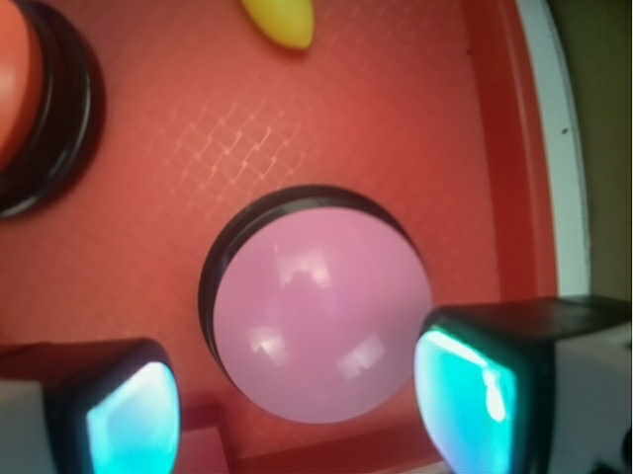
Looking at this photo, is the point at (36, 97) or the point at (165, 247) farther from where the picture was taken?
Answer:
The point at (165, 247).
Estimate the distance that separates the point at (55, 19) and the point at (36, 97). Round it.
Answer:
4 cm.
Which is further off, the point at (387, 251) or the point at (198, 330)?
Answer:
The point at (198, 330).
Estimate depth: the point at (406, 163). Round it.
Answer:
14 cm.
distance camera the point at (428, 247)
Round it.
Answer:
14 cm.
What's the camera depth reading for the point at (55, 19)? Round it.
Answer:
10 cm.
